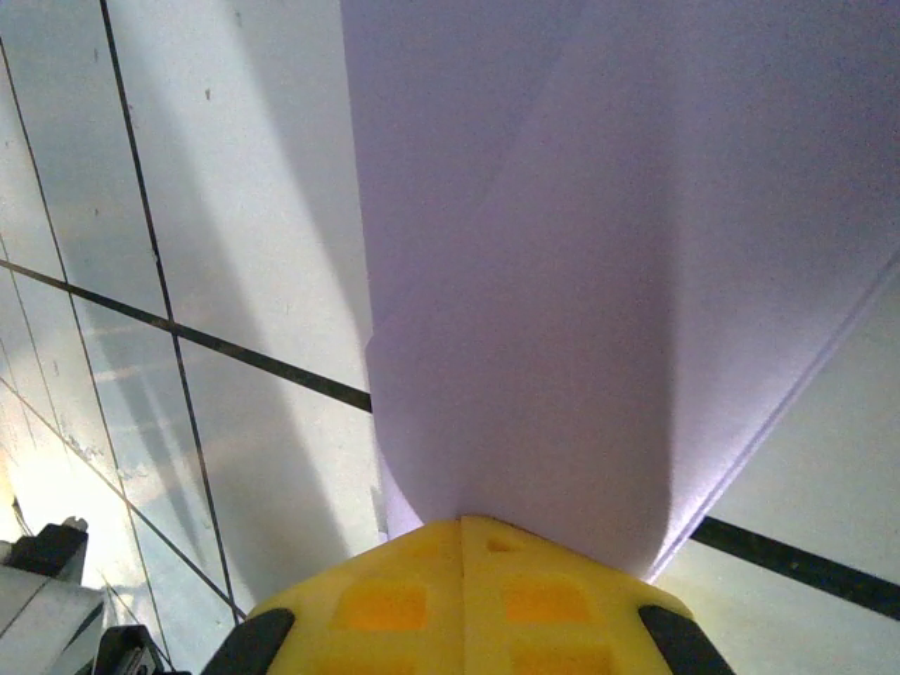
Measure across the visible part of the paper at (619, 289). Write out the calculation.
Real size ≈ 6.7 cm
Opposite edges: (370, 289), (875, 289)
Size in pixels = 875 - 370 = 505 px
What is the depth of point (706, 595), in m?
0.067
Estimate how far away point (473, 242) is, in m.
0.076
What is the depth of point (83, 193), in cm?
17.8
